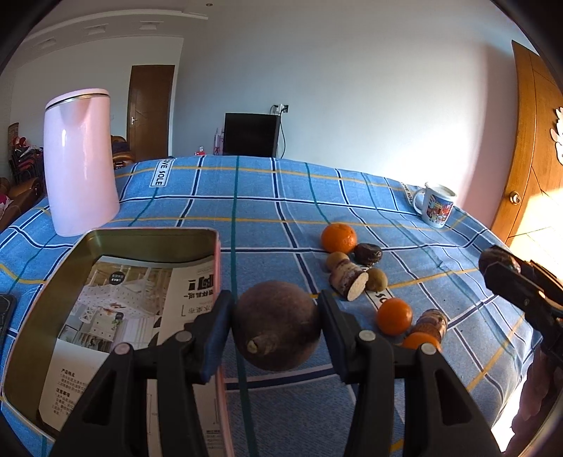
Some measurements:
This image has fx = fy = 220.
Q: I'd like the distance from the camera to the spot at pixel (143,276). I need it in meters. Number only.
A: 0.184
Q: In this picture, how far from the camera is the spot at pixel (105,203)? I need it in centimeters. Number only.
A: 25.5
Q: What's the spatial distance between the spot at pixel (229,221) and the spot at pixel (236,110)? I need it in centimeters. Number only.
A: 221.3
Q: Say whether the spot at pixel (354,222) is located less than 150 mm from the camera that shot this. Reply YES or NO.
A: NO.
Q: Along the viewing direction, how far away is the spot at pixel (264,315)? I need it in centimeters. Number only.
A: 9.4
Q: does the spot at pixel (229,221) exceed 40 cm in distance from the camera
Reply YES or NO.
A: NO.
